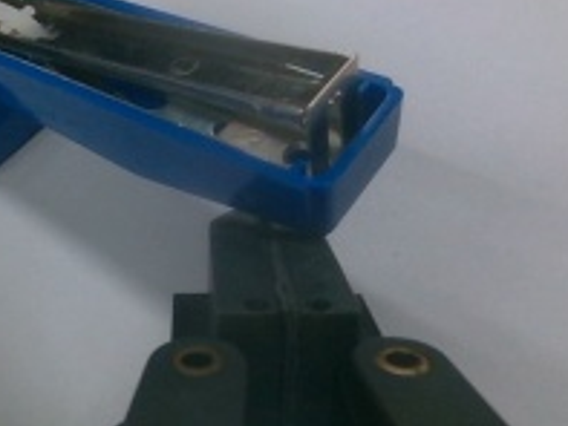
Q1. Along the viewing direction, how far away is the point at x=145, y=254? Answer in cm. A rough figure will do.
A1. Roughly 13 cm from the viewpoint.

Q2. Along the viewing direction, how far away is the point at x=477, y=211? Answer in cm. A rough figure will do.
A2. Roughly 14 cm from the viewpoint.

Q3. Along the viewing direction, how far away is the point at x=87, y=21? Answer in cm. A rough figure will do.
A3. Roughly 10 cm from the viewpoint.

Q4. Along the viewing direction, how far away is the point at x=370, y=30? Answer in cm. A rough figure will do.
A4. Roughly 18 cm from the viewpoint.

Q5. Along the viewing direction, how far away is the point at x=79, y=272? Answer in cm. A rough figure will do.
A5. Roughly 13 cm from the viewpoint.

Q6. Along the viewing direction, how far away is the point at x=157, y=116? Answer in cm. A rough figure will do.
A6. Roughly 9 cm from the viewpoint.

